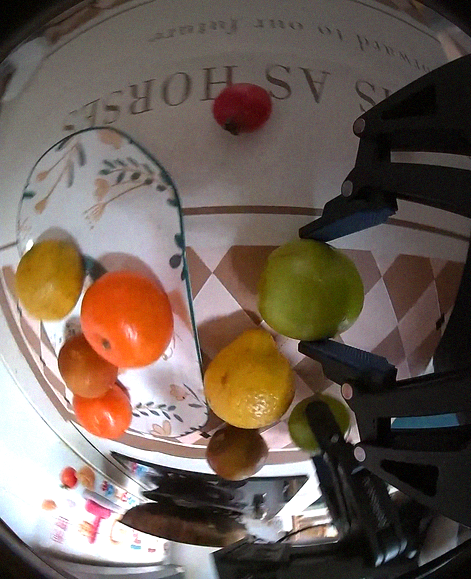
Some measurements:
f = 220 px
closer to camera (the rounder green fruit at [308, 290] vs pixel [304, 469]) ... the rounder green fruit at [308, 290]
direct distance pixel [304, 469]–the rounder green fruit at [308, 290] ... 37.0 centimetres
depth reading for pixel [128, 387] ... 19.1 centimetres
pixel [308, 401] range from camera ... 16.2 centimetres
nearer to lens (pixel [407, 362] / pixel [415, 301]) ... pixel [415, 301]
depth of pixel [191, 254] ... 14.1 centimetres
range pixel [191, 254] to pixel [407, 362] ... 22.5 centimetres
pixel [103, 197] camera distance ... 11.7 centimetres
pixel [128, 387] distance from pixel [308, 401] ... 17.4 centimetres
